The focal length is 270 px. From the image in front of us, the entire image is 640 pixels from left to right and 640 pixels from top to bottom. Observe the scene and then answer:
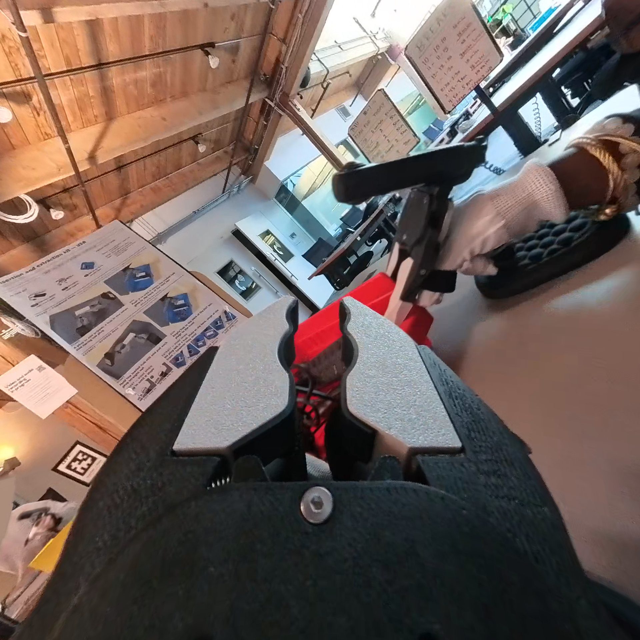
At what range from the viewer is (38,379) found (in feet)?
6.847

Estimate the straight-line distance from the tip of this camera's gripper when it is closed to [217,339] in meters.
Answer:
0.528

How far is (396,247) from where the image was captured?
1.007ft

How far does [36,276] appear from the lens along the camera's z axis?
1.874 feet

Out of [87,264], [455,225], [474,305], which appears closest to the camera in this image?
[455,225]

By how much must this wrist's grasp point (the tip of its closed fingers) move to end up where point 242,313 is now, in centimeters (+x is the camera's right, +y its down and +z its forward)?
(-18.9, -0.7, 51.5)

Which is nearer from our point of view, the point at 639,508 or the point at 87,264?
the point at 639,508

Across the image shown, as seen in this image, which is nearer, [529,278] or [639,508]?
[639,508]

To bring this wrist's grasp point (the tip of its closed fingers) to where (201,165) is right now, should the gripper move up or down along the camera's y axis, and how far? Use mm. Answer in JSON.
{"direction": "up", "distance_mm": 2708}

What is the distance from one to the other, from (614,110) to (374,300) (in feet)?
1.574

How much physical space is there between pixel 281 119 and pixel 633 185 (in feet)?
18.395

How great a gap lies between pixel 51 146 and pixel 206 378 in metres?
3.956

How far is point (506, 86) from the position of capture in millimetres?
1870

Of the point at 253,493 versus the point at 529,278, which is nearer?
the point at 253,493

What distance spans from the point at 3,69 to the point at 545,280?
11.821 feet

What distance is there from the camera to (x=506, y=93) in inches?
55.31

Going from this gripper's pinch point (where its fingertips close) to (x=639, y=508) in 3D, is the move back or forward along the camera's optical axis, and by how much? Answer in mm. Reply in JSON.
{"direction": "back", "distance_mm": 33}

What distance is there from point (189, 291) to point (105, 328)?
18.3 centimetres

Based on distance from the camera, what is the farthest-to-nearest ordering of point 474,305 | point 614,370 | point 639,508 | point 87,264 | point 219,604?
point 87,264, point 474,305, point 614,370, point 639,508, point 219,604

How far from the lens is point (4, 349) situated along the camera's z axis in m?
2.047

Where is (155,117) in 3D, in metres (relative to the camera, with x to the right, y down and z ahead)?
(-1.954, -2.405, 3.189)

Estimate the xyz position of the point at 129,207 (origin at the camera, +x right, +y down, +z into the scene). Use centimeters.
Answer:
(-282.1, -166.1, 397.7)

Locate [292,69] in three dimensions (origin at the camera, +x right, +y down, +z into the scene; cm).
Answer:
(-41.4, -372.0, 399.2)

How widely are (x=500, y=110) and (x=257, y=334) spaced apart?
5.952 ft

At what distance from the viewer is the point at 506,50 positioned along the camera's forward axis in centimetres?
320.0

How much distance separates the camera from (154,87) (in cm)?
303.5

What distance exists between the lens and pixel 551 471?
0.462 feet
